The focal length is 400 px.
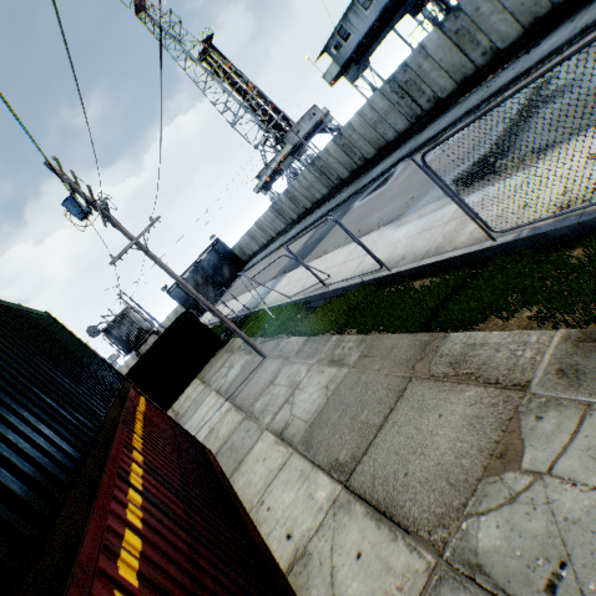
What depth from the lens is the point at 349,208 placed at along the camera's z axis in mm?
24356

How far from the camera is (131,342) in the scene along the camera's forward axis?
99.6 ft

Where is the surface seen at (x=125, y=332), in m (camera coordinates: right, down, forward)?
(-13.36, 2.58, 29.79)

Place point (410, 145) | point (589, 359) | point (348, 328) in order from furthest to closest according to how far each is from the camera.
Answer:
point (410, 145) > point (348, 328) > point (589, 359)

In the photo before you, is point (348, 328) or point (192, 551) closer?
point (192, 551)

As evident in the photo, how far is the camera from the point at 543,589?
3399mm

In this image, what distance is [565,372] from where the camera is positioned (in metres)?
4.60

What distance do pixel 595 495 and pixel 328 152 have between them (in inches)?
1145

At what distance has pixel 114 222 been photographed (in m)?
12.7

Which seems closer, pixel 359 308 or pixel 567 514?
pixel 567 514

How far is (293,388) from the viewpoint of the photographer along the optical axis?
10189 millimetres

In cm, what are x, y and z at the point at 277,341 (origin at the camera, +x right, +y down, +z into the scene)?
(-81, 152, 1463)

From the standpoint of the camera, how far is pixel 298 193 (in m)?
36.9

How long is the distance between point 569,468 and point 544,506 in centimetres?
41

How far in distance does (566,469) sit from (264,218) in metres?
43.6

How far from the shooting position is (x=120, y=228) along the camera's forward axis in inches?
503

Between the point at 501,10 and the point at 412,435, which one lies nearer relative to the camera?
the point at 412,435

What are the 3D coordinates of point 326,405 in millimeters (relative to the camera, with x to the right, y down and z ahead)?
(517, 2126, 8214)

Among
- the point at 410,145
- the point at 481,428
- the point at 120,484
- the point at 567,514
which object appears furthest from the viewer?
the point at 410,145

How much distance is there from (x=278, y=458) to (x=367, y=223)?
39.8 ft

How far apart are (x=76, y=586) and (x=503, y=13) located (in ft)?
71.3

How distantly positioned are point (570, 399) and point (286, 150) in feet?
161

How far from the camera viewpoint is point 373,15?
23.2 metres
